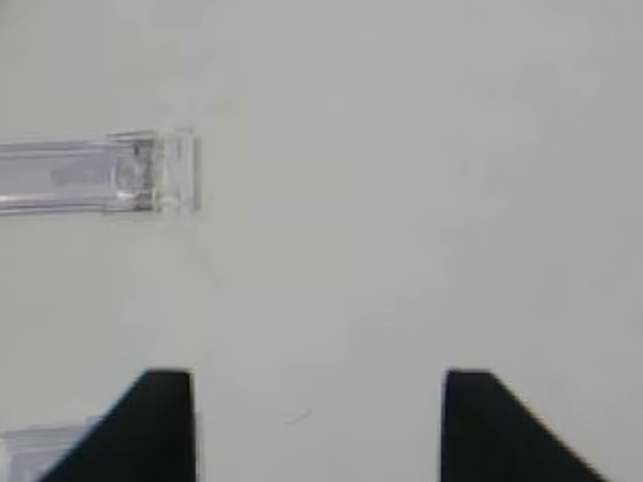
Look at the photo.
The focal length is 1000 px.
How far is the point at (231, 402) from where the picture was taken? About 35.0 centimeters
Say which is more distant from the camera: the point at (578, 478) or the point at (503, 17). The point at (503, 17)
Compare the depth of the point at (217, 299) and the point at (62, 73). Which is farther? The point at (62, 73)
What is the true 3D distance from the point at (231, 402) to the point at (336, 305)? About 5.5 centimeters
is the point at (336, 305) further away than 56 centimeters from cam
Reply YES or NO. NO
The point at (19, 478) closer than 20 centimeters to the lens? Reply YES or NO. NO
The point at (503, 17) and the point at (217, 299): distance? About 20.2 centimeters
